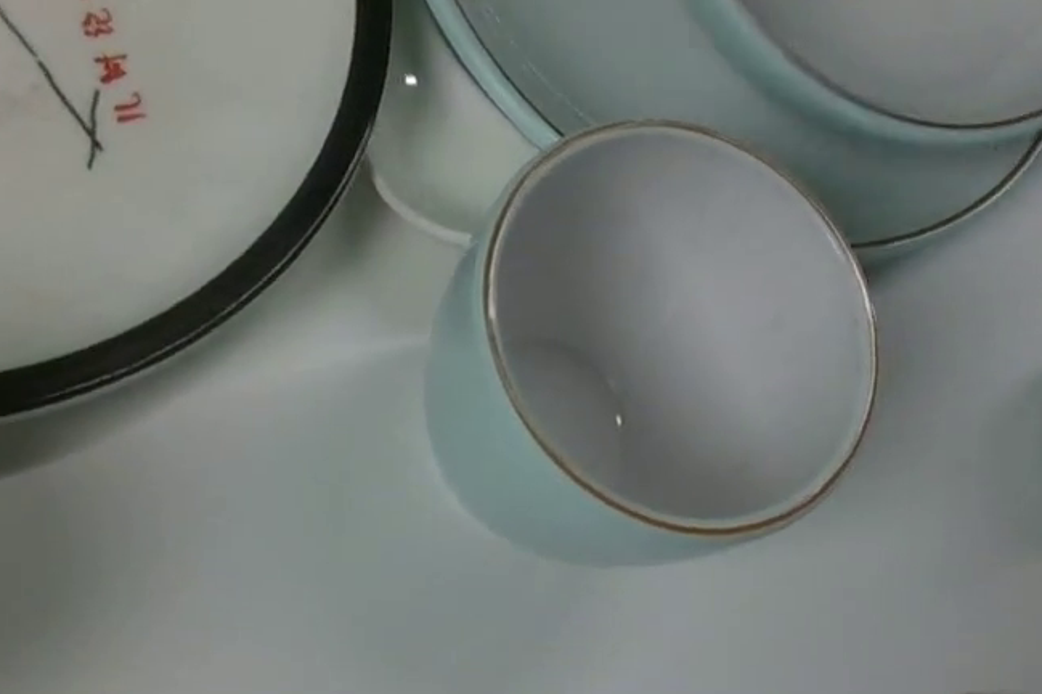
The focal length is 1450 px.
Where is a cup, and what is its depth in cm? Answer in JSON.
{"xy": [652, 359], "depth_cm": 30.5}
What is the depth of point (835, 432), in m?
0.25
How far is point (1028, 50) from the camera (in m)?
0.33
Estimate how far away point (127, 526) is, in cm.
27.3
